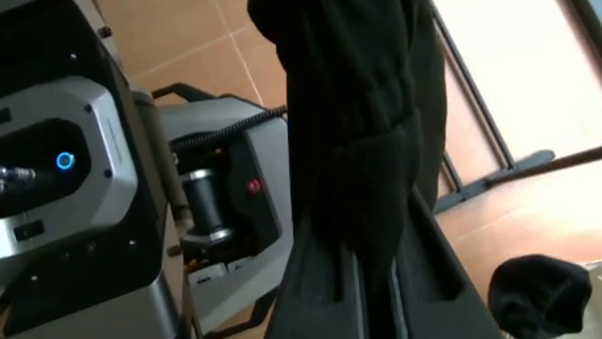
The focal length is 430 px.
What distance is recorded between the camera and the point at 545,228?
3.697ft

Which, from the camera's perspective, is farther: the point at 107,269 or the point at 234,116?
the point at 234,116

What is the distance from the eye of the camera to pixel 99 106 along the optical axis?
38.9 cm

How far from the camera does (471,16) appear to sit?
1.180 metres

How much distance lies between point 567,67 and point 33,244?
127.8 centimetres

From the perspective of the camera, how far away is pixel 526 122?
3.738 feet

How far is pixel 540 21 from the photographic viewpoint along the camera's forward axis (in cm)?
115.3

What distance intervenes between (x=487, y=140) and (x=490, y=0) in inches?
15.58

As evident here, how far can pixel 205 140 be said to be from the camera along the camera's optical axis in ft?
3.249

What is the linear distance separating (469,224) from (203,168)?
72.5 cm

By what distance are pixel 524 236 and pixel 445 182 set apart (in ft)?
0.868

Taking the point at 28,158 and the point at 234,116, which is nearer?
the point at 28,158

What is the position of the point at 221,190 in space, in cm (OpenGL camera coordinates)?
(-18.9, -5.1, -102.1)

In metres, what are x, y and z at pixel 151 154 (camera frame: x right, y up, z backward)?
(-0.151, 0.014, -0.438)

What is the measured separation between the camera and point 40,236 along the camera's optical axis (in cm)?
37.3

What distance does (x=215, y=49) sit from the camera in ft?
4.172

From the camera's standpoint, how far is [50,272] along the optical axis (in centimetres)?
38.3

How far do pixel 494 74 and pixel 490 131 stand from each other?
0.522ft

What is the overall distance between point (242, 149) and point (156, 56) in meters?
0.508

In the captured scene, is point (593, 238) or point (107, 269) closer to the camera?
point (107, 269)

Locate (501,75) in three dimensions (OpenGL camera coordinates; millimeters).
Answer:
(557, 261, -1157)
